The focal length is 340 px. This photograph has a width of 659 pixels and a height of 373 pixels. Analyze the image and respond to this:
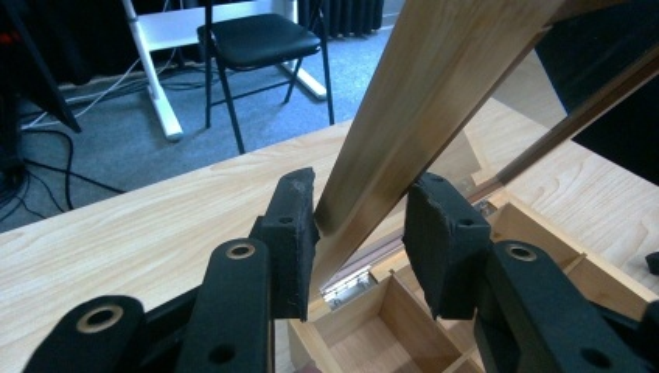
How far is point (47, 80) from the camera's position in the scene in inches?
42.99

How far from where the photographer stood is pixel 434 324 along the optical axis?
0.219 meters

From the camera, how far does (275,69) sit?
6.140ft

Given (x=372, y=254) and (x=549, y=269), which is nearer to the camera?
(x=549, y=269)

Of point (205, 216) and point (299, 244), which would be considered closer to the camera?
point (299, 244)

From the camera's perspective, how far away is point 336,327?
0.243 meters

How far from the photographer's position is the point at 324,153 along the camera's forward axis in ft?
1.500

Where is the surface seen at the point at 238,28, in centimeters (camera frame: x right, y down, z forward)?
(-32.4, -57.1, 121.6)

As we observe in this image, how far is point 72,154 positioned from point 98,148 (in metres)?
0.094

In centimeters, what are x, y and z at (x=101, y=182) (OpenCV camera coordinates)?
(-82.8, -1.2, 122.4)

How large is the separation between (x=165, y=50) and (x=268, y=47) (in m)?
0.960

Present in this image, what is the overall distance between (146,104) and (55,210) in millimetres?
677

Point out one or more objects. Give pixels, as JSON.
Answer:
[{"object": "lid", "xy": [435, 100]}]

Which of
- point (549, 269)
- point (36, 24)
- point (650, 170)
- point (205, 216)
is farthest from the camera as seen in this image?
point (36, 24)

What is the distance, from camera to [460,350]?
207 millimetres

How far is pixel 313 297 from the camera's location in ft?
0.717

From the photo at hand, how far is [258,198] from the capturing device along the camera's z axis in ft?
1.283

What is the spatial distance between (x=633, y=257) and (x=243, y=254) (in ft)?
1.468
